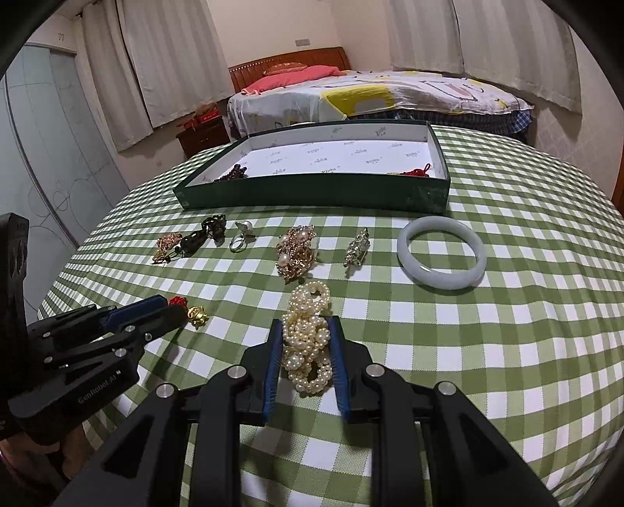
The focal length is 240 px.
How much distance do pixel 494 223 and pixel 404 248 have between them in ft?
0.34

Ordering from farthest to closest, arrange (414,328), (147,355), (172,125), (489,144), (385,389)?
(172,125) → (489,144) → (147,355) → (414,328) → (385,389)

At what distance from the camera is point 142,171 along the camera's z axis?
200.3 centimetres

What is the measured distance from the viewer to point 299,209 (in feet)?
0.75

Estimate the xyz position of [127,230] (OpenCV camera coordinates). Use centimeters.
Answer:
(-30.2, -6.3, 32.5)

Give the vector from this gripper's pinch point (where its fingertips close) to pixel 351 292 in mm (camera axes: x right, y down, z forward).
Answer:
(29, -21, 19)

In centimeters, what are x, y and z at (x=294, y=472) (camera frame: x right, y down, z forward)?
(-0.4, 9.4, 7.9)

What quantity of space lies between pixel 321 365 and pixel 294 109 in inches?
30.18

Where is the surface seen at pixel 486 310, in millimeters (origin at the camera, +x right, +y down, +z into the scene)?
(111, 26, 112)

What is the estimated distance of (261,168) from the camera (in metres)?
0.33

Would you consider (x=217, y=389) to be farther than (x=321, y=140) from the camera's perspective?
No

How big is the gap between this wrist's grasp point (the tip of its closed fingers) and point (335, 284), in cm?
4.1

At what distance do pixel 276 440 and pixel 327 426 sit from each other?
2.6cm

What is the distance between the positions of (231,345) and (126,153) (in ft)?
9.05

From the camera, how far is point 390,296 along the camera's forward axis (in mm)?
139

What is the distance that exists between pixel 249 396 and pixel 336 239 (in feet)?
0.46

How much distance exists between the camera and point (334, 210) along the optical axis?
0.21 m

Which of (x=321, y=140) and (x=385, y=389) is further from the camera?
(x=321, y=140)

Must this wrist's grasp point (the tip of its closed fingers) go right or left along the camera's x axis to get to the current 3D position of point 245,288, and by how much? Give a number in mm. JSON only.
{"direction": "left", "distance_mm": 44}

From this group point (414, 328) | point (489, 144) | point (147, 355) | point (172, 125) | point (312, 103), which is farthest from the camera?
point (172, 125)

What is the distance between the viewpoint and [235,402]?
0.217 feet

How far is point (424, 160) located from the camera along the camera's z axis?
250 millimetres

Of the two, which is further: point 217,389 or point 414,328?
point 414,328

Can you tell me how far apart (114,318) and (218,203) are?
184mm

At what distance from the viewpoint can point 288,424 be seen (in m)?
0.10

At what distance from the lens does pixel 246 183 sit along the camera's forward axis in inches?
9.00

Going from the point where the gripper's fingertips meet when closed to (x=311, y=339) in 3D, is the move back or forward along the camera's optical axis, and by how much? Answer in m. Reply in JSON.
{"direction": "back", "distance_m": 0.020}
